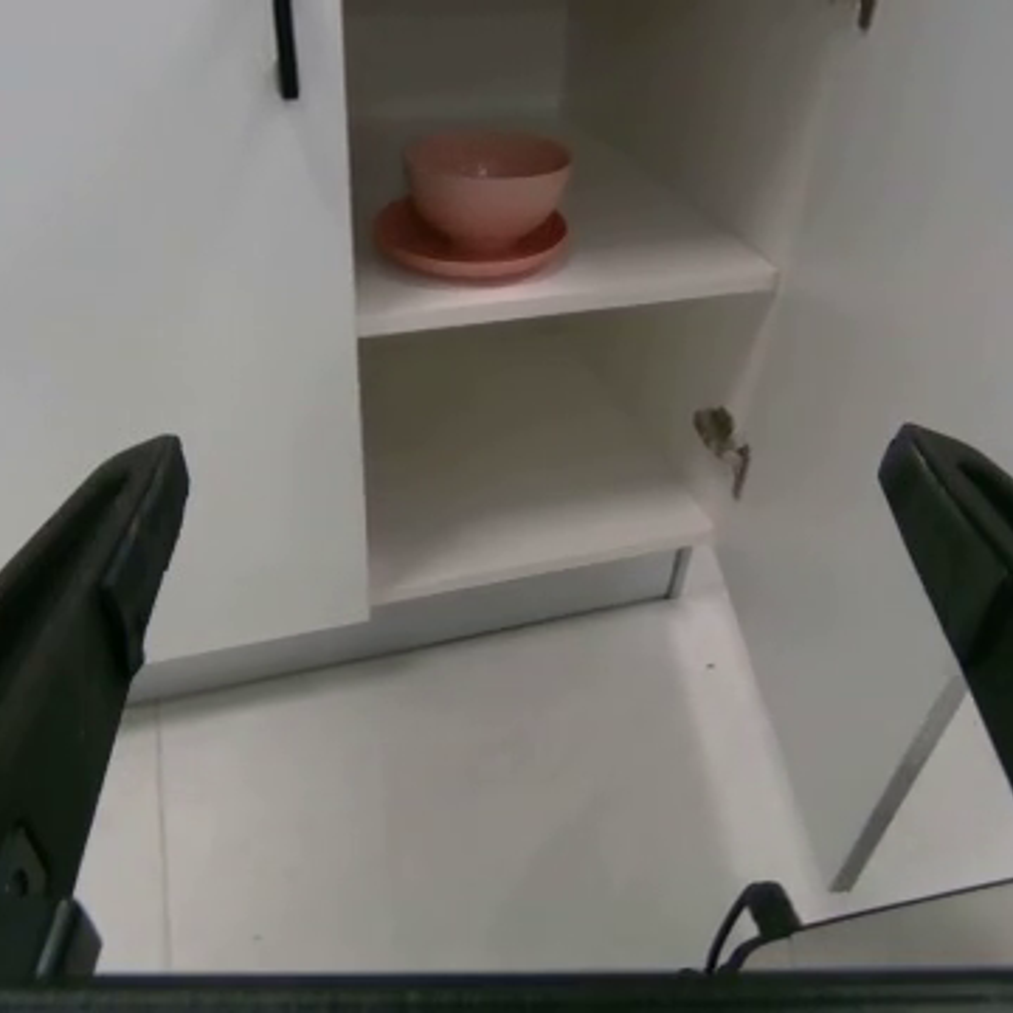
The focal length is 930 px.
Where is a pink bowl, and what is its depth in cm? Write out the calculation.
Position in the image: (488, 206)
Endpoints: (412, 191), (561, 191)
Size in the image = 561 − 412 = 149 px
Actual size ≈ 11.7 cm
Depth = focal length × actual size / size in the image = 930 × 11.7 / 149 = 73.0 cm
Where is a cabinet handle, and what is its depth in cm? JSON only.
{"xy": [288, 88], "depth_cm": 52.6}
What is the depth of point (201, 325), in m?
0.614
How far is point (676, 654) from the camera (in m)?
0.946
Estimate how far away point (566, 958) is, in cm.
70.2
